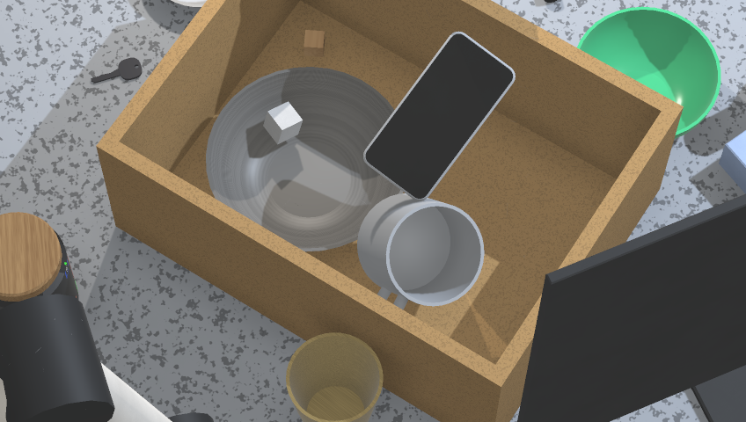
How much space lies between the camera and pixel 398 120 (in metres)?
1.975

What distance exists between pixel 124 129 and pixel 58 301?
427 millimetres

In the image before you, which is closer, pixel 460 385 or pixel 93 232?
pixel 460 385

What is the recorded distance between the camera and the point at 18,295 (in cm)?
194.0

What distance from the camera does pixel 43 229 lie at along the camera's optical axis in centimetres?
196.3

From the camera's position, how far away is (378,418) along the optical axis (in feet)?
6.627

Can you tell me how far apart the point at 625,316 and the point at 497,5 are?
444 millimetres

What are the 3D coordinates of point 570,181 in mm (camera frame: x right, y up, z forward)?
(182, 27, 2111)

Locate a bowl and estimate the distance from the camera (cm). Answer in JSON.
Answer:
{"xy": [305, 168], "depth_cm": 211.0}

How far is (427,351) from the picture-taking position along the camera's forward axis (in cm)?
188.3

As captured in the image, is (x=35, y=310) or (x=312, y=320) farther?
(x=312, y=320)

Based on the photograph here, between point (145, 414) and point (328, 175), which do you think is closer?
point (145, 414)

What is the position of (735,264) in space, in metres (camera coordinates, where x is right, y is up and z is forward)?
(0.258, -0.038, 1.636)

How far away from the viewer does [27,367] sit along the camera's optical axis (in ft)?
4.962

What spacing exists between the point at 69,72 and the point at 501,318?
471 mm

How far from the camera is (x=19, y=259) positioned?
195.2 centimetres

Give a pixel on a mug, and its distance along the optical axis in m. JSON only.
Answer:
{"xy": [420, 251], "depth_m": 2.046}

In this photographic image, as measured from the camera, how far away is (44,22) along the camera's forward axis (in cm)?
217.9

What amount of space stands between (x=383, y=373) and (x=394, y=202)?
14.9 centimetres
